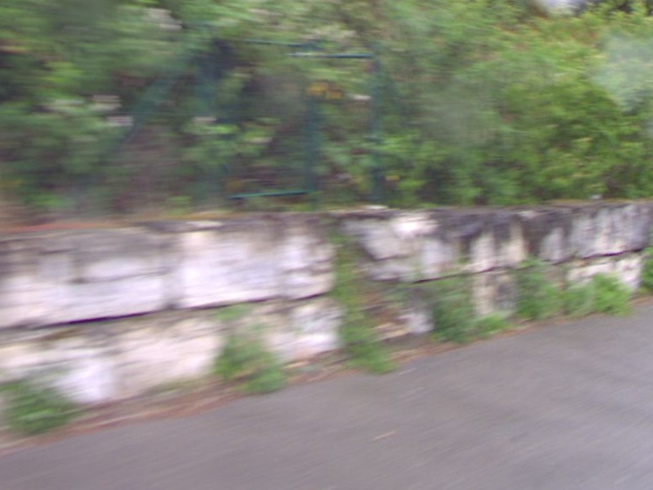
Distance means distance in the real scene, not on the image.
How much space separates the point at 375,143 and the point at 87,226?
3145mm

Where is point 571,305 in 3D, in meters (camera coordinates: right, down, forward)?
(2.12, 0.50, 8.35)

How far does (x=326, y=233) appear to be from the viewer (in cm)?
726

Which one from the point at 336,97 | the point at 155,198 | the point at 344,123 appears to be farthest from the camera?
the point at 344,123

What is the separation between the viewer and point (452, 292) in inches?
276

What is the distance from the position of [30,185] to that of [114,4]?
66.5 inches

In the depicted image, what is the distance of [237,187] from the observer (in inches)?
281

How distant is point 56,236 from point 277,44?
2946 mm

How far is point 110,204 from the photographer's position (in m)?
5.94

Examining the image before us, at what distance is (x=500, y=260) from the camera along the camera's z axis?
25.5 ft

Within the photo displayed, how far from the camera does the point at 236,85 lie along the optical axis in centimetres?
755

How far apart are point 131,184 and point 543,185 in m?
5.19

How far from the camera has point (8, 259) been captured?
4299mm

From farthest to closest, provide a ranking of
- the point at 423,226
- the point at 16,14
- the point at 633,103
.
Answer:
the point at 633,103
the point at 423,226
the point at 16,14

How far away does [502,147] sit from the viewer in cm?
921

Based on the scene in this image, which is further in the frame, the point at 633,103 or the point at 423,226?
the point at 633,103

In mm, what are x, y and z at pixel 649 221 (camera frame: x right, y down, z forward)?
(3277, -261, 9790)

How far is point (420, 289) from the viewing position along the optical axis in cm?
682

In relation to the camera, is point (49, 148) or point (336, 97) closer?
point (49, 148)

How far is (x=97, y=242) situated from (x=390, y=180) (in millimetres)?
3672

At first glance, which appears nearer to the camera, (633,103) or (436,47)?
(436,47)

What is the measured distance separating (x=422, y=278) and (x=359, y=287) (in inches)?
19.8

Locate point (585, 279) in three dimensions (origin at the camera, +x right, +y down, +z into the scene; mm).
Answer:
(2357, 282, 8774)
